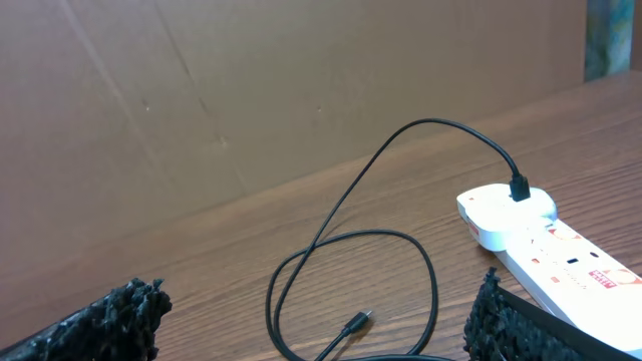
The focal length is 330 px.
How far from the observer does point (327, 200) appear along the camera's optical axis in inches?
20.84

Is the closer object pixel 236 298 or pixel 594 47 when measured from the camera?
pixel 236 298

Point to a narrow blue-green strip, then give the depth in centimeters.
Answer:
(612, 35), 55.5 centimeters

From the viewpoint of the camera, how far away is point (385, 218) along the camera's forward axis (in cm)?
43.5

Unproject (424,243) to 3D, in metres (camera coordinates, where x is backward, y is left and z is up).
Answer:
(-0.368, -0.121, -0.073)

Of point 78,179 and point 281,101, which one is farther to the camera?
point 78,179

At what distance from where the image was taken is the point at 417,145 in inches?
23.28

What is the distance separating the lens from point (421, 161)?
1.754ft

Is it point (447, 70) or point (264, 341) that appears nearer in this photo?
point (264, 341)

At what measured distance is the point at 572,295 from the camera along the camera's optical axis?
234mm

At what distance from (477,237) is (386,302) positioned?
0.357 feet

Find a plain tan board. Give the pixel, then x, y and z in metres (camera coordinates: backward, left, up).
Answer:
(252, 91), at (-0.581, 0.118, 0.155)

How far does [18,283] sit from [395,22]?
35.13 inches

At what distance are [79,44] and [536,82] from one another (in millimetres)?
799

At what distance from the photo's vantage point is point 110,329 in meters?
0.07

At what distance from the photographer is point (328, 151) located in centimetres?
63.1

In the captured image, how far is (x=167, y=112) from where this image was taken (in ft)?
1.94

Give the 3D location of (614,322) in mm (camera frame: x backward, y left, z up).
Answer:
(-211, -193, -94)

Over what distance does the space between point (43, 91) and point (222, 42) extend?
1.095ft
